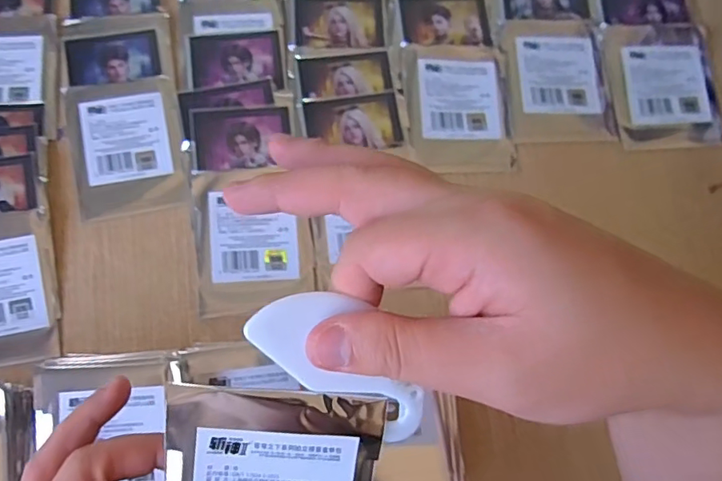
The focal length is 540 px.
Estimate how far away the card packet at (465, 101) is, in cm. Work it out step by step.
Edges: (458, 47), (458, 173)
Physical span ≈ 9.5 cm
Apparent span = 173 − 47 = 126 px
Depth = focal length × physical span / apparent span = 540 × 9.5 / 126 = 40.7 cm
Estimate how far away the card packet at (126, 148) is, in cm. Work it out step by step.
Edges: (115, 85), (137, 210)
Physical span ≈ 9.2 cm
Apparent span = √((137 − 115)² + (210 − 85)²) = 127 px
Depth = focal length × physical span / apparent span = 540 × 9.2 / 127 = 39.1 cm
